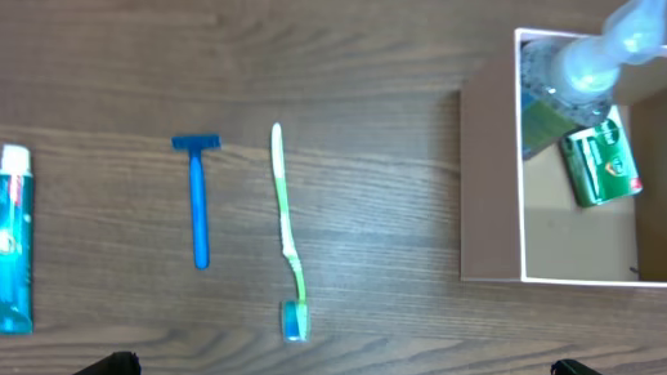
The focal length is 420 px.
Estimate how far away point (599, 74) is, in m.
0.279
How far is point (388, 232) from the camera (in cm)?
38.1
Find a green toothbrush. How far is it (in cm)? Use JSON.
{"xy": [295, 308], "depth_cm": 34.9}
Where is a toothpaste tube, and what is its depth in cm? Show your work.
Position in the image: (8, 320)
Edge pixels: (8, 333), (10, 145)
Apparent size = sqrt((10 - 8)**2 + (333 - 145)**2) = 188 px
Actual size ~ 14.7 cm
Depth = focal length * actual size / apparent size = 420 * 14.7 / 188 = 32.8 cm
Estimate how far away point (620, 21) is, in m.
0.247
